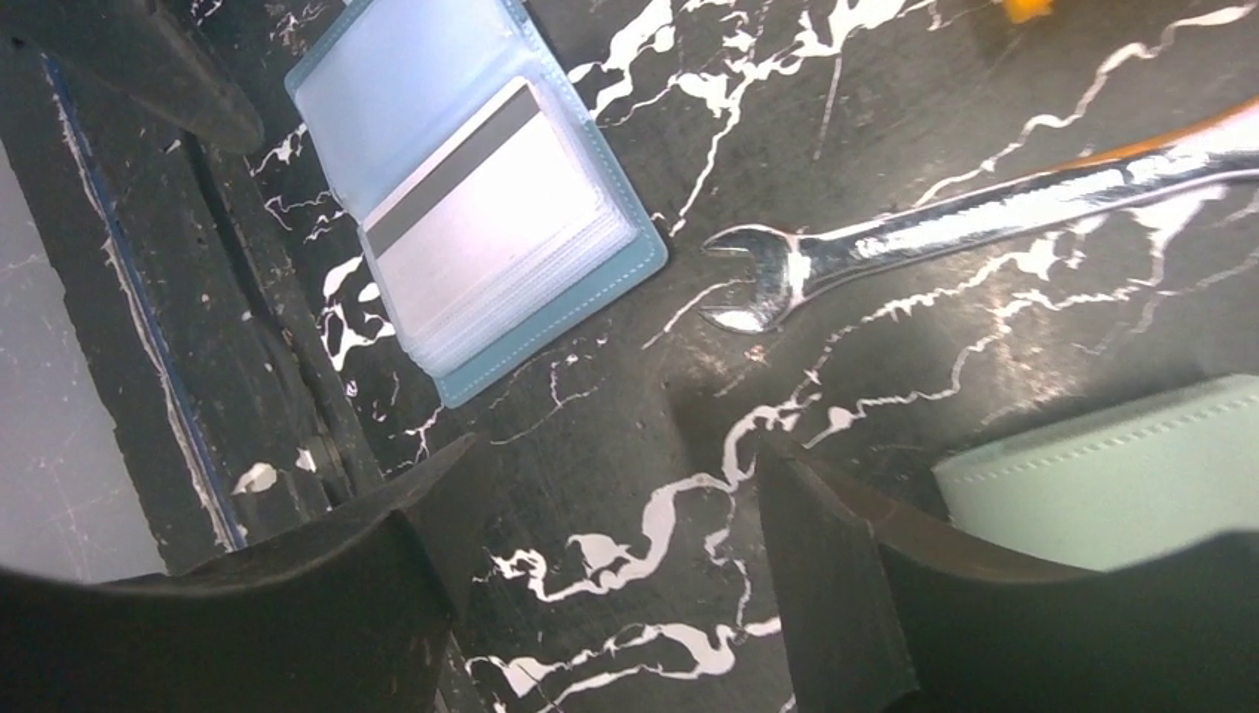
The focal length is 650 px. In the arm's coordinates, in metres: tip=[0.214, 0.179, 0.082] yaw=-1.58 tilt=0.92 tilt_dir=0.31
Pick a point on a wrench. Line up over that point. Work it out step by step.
Wrench: at (1204, 155)
Where the gripper would land: (685, 411)
Error right in the image ≈ 0.136 m
Error up in the image ≈ 0.067 m
Image right, in the arm's axes = (cos(yaw), sin(yaw)) = (cos(-1.58), sin(-1.58)) = (-0.009, -1.000)
Image up, in the arm's axes = (-sin(yaw), cos(yaw)) = (1.000, -0.009)
Move = error right · image right + error up · image up = 0.136 · (-0.009, -1.000) + 0.067 · (1.000, -0.009) = (0.066, -0.137) m
Goal = tip + move = (0.214, 0.179) + (0.066, -0.137) = (0.280, 0.042) m
Distance to move = √(0.066² + (-0.137)²) = 0.152 m
Lined up already (within 0.02 m)? 0.152 ≥ 0.02, so no
